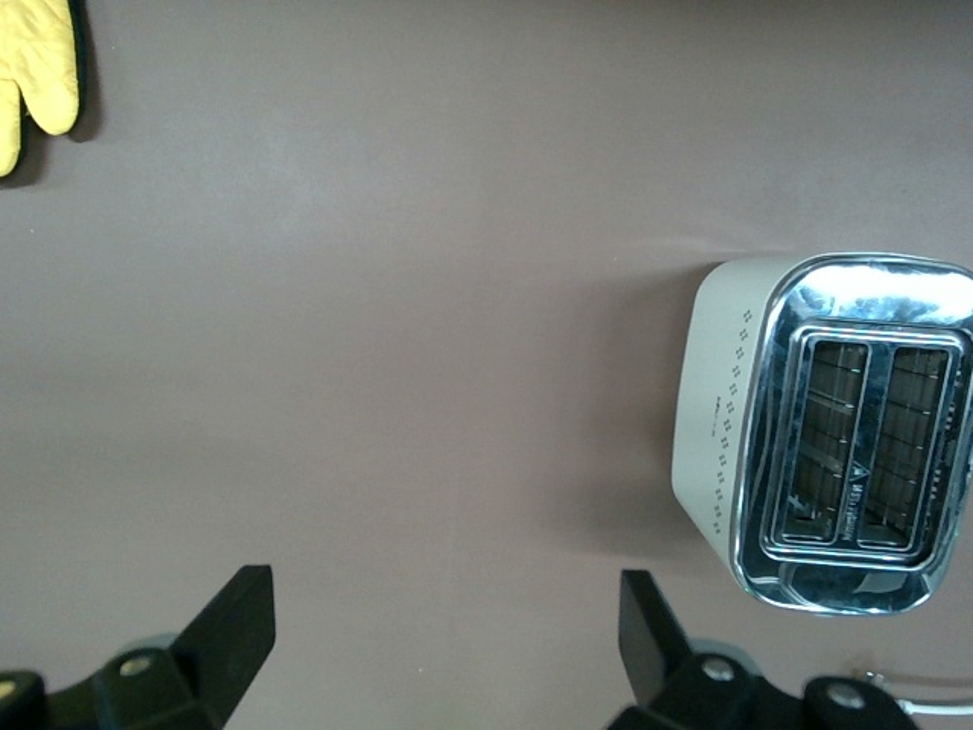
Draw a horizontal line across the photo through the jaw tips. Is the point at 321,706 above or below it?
below
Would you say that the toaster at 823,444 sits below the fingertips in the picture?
no
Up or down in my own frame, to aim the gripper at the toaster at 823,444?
down
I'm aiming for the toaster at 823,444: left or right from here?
right
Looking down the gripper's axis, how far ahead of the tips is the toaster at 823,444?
about 25.3cm
